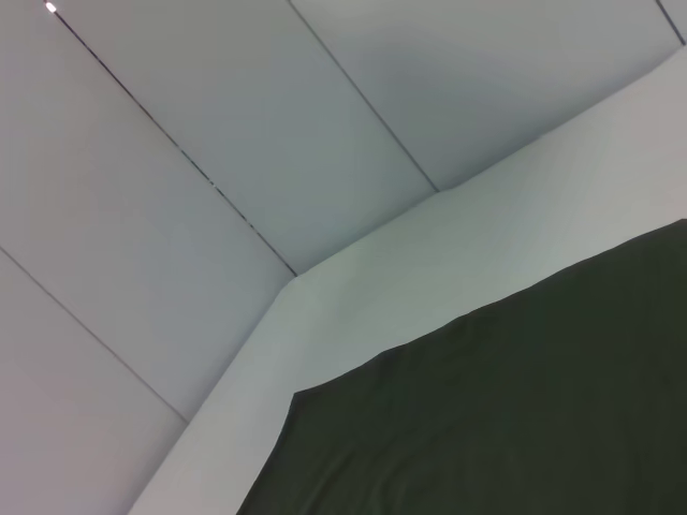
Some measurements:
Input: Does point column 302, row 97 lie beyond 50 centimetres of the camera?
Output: yes
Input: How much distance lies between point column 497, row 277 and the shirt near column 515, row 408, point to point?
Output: Looks like 21.1 centimetres.
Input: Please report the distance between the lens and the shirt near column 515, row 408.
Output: About 48.0 centimetres.
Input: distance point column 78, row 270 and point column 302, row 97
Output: roughly 43.4 centimetres
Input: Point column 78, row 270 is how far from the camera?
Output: The depth is 99.2 centimetres.
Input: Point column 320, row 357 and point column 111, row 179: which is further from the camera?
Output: Point column 111, row 179.
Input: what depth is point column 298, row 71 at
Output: That's 100.2 centimetres.
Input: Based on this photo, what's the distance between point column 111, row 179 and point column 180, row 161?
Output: Straight line: 14.4 centimetres.
